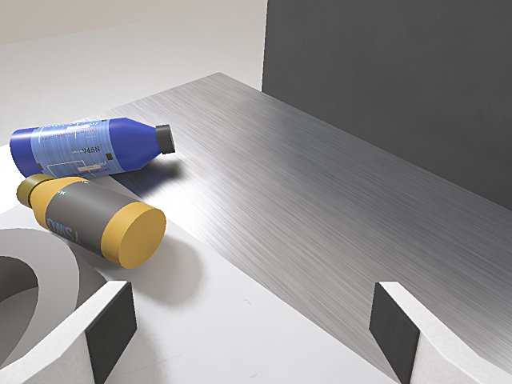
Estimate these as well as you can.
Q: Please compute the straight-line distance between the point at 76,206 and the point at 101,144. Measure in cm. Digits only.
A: 7
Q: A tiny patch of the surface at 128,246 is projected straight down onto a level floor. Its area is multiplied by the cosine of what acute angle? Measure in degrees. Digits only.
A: 90
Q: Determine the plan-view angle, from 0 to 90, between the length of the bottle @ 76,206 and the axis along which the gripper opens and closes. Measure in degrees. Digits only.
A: 23
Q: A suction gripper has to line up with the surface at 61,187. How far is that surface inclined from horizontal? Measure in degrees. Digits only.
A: 3
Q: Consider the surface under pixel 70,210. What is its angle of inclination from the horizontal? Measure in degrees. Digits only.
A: 26
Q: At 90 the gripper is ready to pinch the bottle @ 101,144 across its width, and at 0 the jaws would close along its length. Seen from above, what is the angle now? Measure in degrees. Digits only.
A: 18
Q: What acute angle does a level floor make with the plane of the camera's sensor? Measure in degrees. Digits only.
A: 41
